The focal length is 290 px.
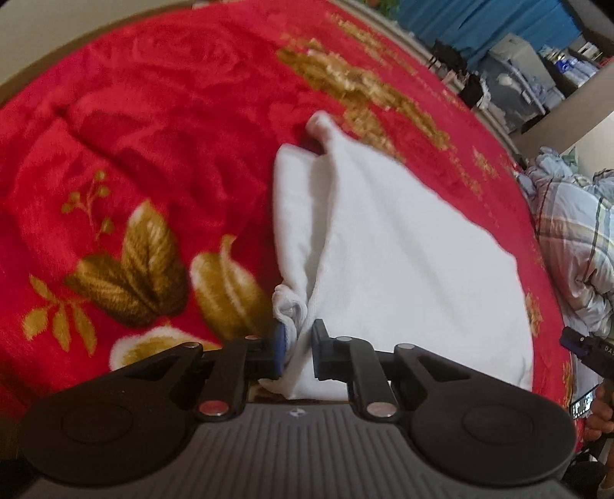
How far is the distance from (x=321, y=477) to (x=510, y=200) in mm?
1140

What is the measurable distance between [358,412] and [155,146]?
0.725 feet

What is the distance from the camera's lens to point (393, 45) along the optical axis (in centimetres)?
108.6

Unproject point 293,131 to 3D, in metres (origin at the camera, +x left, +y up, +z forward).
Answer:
(0.007, 0.134, 0.287)

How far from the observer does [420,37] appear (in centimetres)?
179.5

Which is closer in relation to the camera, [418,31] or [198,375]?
[198,375]

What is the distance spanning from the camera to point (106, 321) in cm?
13.5

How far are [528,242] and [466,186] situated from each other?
505 mm

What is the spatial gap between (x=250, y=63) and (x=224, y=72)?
0.063 metres

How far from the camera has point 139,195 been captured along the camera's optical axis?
176mm

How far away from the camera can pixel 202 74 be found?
0.851 ft

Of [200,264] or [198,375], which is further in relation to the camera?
[200,264]

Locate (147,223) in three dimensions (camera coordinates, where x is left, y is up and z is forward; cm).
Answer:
(10.2, 2.2, 17.2)

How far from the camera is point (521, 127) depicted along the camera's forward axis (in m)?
1.689

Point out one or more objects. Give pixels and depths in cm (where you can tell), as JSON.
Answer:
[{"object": "red flowered blanket", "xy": [153, 127], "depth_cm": 19.8}, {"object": "white garment", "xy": [399, 261]}]

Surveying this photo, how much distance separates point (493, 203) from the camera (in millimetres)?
626

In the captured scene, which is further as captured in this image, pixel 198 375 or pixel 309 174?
pixel 309 174

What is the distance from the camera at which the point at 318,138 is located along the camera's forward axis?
0.288 metres
